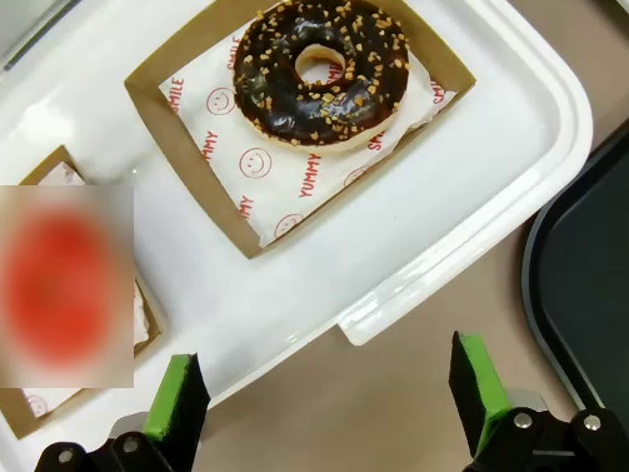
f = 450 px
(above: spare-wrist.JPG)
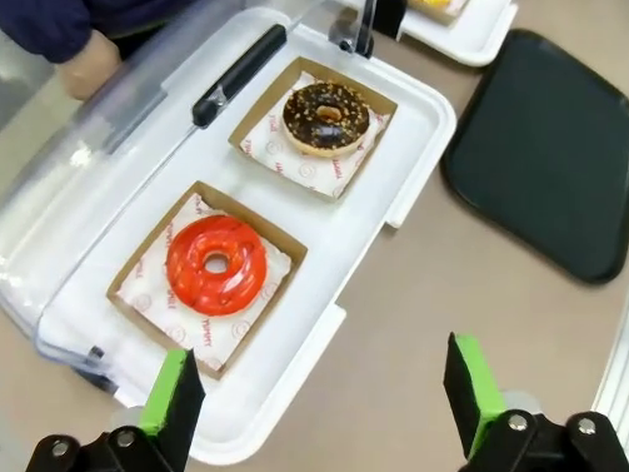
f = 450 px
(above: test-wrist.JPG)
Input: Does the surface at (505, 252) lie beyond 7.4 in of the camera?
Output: yes
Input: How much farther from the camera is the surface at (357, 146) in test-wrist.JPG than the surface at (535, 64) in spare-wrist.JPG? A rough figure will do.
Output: 11 in
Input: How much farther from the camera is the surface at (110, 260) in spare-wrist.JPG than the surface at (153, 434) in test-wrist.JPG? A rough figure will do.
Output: 5 in
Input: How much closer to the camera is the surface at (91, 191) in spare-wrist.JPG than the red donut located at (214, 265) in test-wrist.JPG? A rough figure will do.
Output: 7 in
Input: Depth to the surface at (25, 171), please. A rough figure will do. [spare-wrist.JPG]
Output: 11 in
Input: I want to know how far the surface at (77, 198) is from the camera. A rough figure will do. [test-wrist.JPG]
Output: 10 in
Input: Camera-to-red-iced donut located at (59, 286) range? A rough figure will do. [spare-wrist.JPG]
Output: 9 in
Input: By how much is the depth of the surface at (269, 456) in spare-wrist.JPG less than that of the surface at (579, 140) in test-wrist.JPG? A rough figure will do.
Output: 12 in
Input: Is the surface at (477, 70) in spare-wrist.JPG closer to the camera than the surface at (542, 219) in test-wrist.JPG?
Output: yes
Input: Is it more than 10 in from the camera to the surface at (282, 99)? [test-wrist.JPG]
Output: yes
